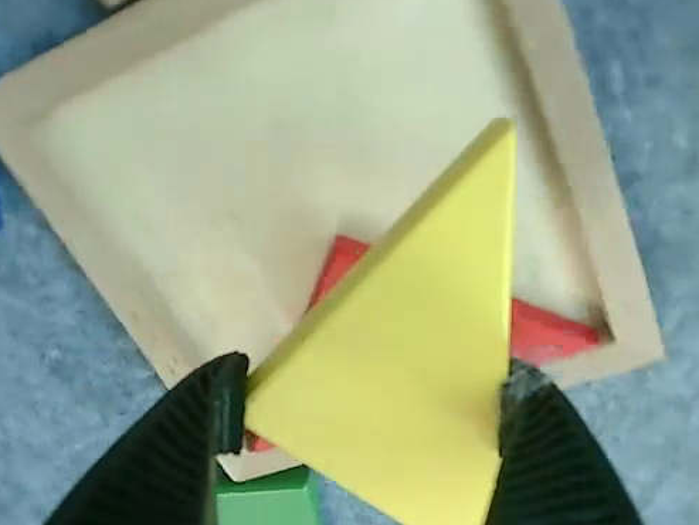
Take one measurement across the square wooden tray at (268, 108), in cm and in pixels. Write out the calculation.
True span ≈ 11.8 cm
Opposite edges: (77, 259), (591, 103)
Span in pixels = √((591 − 77)² + (259 − 103)²) = 537 px
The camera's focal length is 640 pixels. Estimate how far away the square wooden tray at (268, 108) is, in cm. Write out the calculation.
Depth = focal length × true span ÷ span in pixels = 640 × 11.8 ÷ 537 = 14.1 cm
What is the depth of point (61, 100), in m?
0.134
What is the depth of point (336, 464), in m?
0.114
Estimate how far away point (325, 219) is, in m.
0.149
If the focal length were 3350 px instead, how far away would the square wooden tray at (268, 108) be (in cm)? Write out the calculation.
Depth = focal length × true span ÷ span in pixels = 3350 × 11.8 ÷ 537 = 73.6 cm
